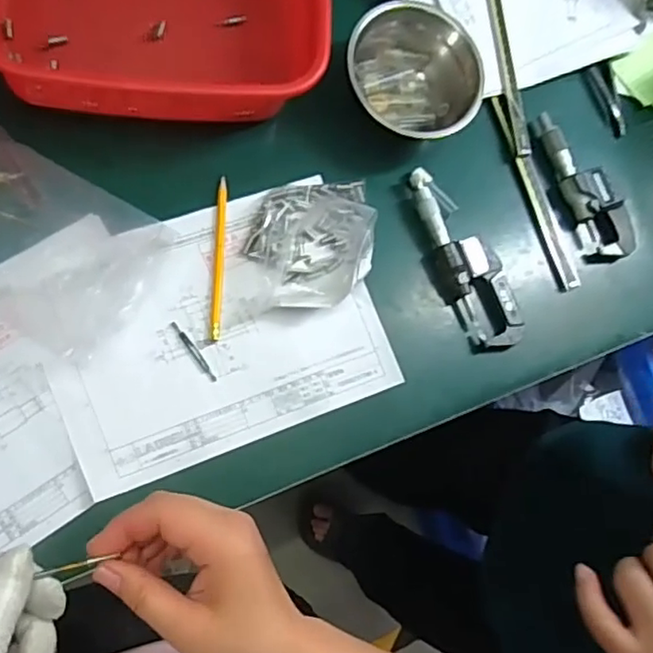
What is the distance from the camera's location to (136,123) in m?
0.590

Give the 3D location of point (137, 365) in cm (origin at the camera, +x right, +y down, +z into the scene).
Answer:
(-16.1, 3.4, 50.3)

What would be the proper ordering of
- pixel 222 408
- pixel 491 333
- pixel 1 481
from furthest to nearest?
pixel 491 333, pixel 222 408, pixel 1 481

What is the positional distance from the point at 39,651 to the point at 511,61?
653 millimetres

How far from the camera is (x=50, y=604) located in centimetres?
26.4

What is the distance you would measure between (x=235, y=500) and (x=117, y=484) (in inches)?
3.96

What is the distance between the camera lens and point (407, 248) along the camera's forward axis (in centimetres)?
61.7

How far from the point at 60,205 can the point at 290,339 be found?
225mm

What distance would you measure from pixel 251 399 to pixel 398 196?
24.6 centimetres

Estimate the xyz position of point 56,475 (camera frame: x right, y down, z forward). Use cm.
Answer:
(-22.0, 12.1, 46.2)

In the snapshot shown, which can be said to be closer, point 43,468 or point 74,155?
point 43,468

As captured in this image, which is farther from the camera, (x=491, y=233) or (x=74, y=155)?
(x=491, y=233)

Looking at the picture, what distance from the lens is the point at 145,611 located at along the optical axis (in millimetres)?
264

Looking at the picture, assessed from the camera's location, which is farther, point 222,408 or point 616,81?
point 616,81

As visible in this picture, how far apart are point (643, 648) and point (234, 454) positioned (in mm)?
311

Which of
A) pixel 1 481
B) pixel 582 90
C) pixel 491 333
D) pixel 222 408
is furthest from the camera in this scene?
pixel 582 90

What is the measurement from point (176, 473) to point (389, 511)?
2.789ft

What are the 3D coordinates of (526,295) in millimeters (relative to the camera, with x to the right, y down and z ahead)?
(186, -23, 642)

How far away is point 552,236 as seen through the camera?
25.92 inches

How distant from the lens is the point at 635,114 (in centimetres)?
72.9

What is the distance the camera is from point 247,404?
52.7 centimetres

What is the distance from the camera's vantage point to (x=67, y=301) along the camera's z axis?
1.611 ft

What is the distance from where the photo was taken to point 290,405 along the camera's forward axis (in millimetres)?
538
